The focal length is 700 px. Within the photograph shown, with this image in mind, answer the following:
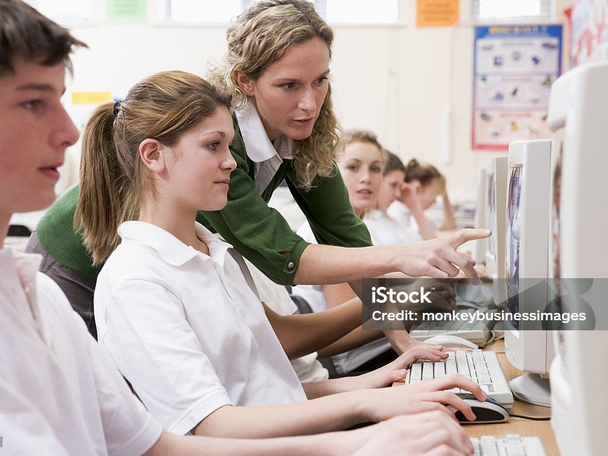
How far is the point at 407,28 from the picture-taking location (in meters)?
4.38

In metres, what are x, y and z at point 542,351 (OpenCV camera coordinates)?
(0.36, 0.19, 1.07)

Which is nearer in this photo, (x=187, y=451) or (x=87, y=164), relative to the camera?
(x=187, y=451)

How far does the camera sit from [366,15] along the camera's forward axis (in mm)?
4416

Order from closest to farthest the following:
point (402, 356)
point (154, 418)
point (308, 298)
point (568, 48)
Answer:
point (154, 418) < point (402, 356) < point (308, 298) < point (568, 48)

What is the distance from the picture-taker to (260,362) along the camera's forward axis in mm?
1144

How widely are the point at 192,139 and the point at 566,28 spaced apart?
3.74 m

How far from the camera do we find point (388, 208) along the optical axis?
3549 mm

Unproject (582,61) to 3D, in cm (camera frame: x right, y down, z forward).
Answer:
(147, -88, 371)

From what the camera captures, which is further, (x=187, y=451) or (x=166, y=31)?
(x=166, y=31)

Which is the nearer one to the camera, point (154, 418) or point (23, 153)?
point (23, 153)

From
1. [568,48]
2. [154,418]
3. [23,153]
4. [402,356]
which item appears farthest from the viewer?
[568,48]

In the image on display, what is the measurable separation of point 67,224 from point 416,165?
282cm

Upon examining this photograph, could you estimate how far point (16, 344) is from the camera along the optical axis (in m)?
0.64

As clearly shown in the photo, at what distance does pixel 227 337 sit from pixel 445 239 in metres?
0.38

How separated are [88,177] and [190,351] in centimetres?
46

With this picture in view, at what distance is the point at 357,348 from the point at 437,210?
2.56 meters

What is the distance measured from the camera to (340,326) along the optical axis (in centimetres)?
152

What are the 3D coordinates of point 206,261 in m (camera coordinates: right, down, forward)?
(-0.16, 0.05, 1.13)

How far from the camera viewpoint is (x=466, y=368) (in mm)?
1156

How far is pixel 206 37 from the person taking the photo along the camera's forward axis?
178 inches

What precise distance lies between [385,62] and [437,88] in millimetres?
367

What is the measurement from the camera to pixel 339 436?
2.66ft
